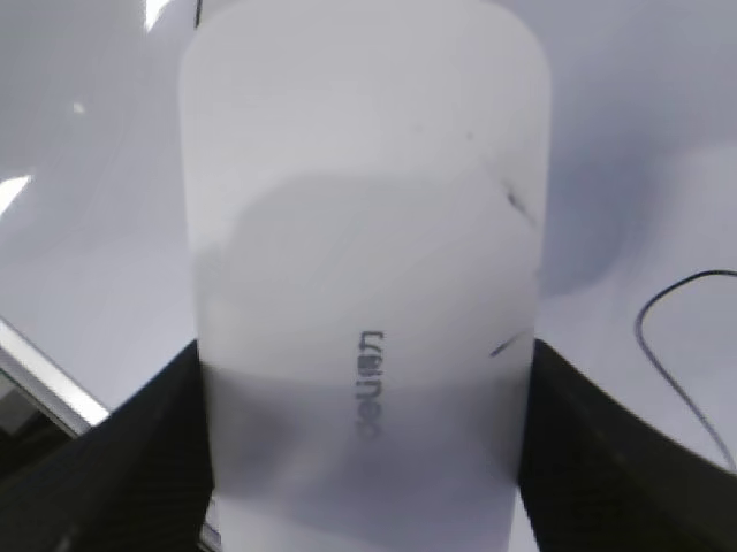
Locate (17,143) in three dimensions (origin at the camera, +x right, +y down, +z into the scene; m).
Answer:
(-0.150, -0.048, 0.242)

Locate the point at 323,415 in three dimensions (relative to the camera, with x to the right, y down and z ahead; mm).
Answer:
(-9, 29, 100)

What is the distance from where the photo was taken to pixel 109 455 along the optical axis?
0.246 ft

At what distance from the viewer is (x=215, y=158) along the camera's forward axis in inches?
3.57

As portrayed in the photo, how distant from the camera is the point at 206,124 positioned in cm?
9.0

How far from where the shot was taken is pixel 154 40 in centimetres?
22.7

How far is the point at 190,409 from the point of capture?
0.318 feet

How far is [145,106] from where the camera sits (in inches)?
9.14

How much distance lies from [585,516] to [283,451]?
0.05m

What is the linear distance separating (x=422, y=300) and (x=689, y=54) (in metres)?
0.17

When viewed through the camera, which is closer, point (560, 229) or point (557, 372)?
point (557, 372)

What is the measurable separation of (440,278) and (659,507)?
0.04 m

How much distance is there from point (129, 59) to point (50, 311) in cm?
11.6

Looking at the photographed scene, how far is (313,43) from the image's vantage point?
0.284ft

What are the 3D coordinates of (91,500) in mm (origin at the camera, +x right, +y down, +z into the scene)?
(-32, 28, 66)

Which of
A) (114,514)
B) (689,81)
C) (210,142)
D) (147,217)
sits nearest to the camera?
(114,514)

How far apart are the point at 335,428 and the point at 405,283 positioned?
3.0 cm

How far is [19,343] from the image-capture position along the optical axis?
25.9 cm

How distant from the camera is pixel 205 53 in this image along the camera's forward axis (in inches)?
3.44

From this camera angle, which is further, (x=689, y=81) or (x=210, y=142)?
(x=689, y=81)

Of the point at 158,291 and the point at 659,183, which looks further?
the point at 158,291

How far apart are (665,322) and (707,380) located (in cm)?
2.8

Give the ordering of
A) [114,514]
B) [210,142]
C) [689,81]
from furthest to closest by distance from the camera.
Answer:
[689,81] → [210,142] → [114,514]
